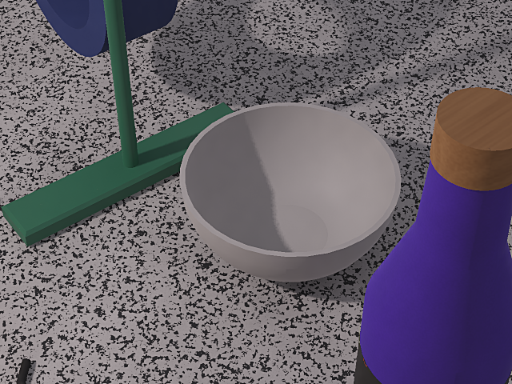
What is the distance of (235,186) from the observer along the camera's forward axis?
602 millimetres

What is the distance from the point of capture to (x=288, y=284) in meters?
0.567

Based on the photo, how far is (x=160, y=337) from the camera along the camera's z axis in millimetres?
541

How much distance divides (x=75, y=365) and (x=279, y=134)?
0.597 ft

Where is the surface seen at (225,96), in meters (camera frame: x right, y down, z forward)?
(-0.021, -0.064, 0.683)

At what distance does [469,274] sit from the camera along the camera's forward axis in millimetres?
343

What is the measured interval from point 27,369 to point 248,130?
0.187 metres

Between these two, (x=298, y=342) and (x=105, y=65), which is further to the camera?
(x=105, y=65)

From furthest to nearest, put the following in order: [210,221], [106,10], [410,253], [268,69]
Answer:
[268,69] → [210,221] → [106,10] → [410,253]

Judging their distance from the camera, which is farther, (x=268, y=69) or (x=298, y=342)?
(x=268, y=69)

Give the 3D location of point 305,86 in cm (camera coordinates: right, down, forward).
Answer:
(3.3, -7.2, 69.1)

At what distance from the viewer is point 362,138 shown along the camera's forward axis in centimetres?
58.6

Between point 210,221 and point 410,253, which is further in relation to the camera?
point 210,221

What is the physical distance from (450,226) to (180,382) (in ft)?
0.761

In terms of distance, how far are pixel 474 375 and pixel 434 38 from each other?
40.9 cm

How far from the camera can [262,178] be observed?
2.001 ft

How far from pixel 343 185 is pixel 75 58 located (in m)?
0.228

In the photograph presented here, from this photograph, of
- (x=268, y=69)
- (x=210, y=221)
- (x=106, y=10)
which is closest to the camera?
(x=106, y=10)

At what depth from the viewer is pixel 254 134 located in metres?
0.603

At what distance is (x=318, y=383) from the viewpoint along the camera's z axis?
1.709ft

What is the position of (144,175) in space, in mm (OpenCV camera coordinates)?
(-67, -10, 612)

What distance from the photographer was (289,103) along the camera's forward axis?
1.959 ft
